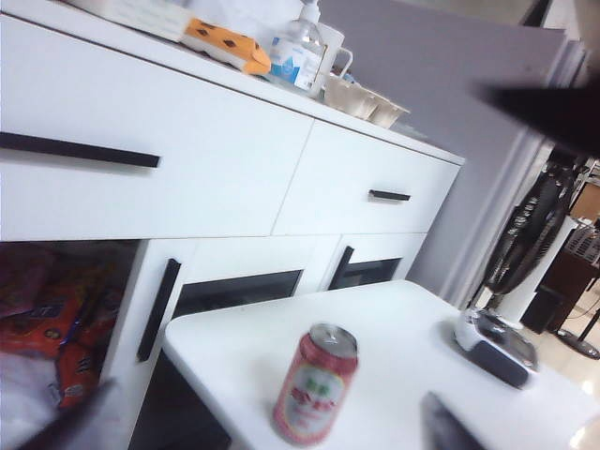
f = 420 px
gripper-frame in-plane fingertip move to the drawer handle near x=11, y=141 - 22.5 centimetres left and 2.4 centimetres down
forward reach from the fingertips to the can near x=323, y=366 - 22.6 centimetres
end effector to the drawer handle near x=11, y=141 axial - 25.7 centimetres
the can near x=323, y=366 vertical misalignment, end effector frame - 23.4 centimetres down
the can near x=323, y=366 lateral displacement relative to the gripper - 2.2 centimetres right
